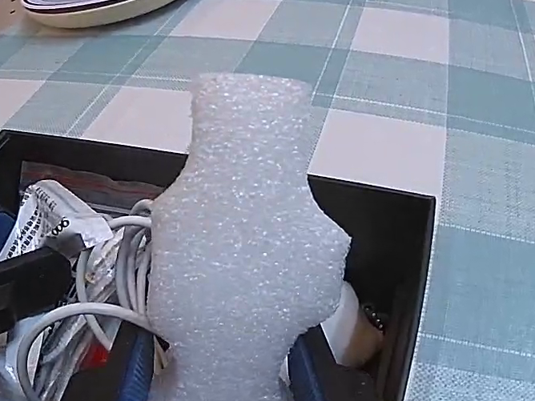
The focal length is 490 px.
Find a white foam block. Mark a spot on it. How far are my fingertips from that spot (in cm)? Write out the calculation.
Where the fingertips would meet: at (224, 345), depth: about 12.9 cm
White foam block: at (247, 257), depth: about 10.8 cm
Ahead = object depth - fingertip depth = 10.8 - 12.9 = -2.1 cm
Right of the fingertips: about 0.5 cm
Down from the fingertips: about -2.6 cm
Total distance = sqrt(ahead^2 + right^2 + down^2) = sqrt((-2.1)^2 + 0.5^2 + (-2.6)^2) = 3.4 cm
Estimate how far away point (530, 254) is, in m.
0.20
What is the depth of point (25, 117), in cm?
33.8
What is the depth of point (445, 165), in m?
0.25
